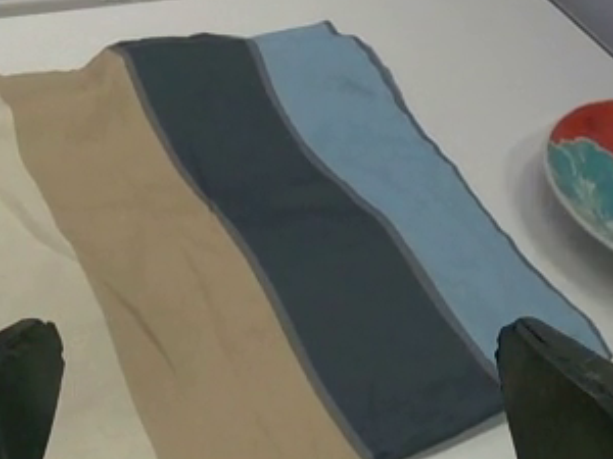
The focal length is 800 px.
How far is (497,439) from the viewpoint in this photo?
507 mm

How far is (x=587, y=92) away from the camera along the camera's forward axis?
820mm

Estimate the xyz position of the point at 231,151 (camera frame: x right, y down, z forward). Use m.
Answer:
(-0.058, -0.060, 0.622)

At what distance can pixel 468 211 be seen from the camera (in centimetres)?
64.6

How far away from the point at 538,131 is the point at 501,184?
9.9 centimetres

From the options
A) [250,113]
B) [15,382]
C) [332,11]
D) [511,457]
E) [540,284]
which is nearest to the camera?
[15,382]

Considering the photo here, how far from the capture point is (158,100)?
63.5 cm

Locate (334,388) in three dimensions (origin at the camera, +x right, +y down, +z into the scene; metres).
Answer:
(0.017, 0.100, 0.499)

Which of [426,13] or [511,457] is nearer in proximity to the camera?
[511,457]

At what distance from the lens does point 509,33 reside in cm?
86.4

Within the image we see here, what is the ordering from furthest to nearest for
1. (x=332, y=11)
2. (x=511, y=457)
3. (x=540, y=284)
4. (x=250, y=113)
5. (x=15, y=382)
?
1. (x=332, y=11)
2. (x=250, y=113)
3. (x=540, y=284)
4. (x=511, y=457)
5. (x=15, y=382)

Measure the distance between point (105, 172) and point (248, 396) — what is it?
19.9 centimetres

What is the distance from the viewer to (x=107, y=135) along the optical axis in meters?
0.594

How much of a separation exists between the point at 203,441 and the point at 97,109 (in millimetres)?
280

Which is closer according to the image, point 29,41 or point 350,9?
point 29,41

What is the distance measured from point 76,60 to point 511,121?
39.4 cm

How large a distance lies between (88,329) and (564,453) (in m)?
0.409

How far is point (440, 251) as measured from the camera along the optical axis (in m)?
0.601

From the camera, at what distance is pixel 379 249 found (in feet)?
1.918

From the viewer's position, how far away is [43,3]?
711 mm

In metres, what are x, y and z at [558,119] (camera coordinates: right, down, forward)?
(0.244, -0.107, 0.772)

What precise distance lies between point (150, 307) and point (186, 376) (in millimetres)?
54
